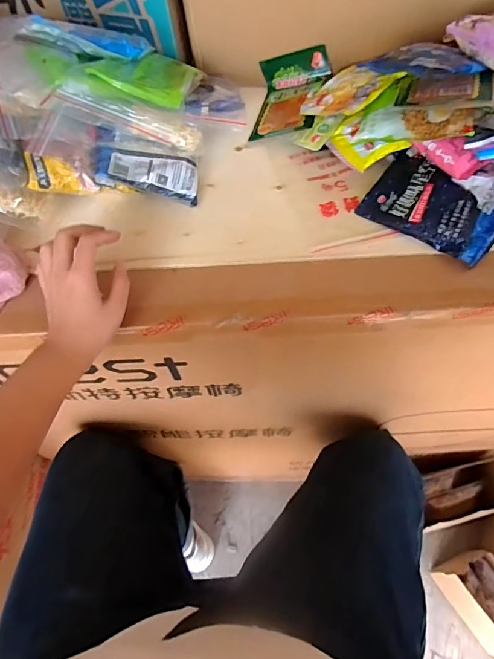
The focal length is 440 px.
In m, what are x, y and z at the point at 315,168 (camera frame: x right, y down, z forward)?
(0.090, -0.210, 0.564)

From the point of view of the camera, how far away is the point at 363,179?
539mm

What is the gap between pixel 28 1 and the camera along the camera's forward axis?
559 millimetres

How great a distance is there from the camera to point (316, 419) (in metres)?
0.774

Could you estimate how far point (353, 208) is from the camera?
52.4 cm

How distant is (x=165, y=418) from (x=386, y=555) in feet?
1.320

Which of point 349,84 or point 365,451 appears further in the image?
point 365,451

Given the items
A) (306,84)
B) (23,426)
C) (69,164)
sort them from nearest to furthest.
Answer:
(23,426), (69,164), (306,84)

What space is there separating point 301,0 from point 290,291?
1.255ft

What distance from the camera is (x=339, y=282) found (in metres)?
0.465

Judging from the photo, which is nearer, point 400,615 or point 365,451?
point 400,615

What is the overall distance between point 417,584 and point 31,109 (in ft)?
2.504

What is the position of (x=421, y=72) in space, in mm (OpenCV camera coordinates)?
(183, -269, 445)

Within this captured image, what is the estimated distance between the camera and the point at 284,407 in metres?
0.745

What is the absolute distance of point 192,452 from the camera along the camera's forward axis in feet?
3.484

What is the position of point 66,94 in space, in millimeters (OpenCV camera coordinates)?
(-208, -271, 493)

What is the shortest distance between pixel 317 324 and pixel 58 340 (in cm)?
25.9

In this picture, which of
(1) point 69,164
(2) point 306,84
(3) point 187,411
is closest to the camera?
(1) point 69,164

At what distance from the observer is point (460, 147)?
469 mm

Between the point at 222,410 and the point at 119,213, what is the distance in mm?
386

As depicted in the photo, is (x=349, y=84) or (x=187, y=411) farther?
(x=187, y=411)

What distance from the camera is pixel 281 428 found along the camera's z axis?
2.585 feet

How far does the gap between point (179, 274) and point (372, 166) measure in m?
0.278
